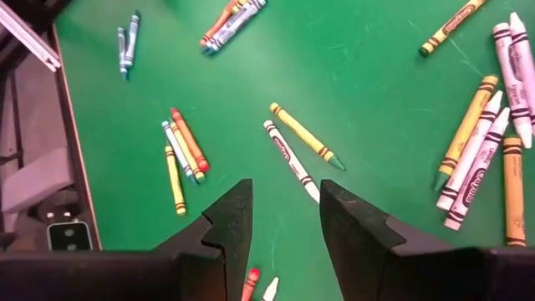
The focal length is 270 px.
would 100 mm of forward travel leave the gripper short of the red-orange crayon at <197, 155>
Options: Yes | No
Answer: Yes
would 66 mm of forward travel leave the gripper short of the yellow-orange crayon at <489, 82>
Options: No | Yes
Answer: Yes
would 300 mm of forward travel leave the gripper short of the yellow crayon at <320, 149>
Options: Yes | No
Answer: No
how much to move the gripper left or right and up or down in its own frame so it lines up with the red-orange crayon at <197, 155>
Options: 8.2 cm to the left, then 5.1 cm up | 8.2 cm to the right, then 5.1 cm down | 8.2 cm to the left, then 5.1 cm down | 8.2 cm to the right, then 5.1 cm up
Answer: 8.2 cm to the left, then 5.1 cm down
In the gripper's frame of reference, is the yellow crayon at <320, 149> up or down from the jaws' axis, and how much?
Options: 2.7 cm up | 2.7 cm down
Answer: 2.7 cm down
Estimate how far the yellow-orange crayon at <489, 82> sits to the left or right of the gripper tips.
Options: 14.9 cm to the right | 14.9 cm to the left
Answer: 14.9 cm to the right
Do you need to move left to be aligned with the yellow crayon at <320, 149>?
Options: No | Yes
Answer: No
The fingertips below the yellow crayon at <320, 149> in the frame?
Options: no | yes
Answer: yes
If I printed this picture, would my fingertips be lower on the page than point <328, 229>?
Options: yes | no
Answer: no
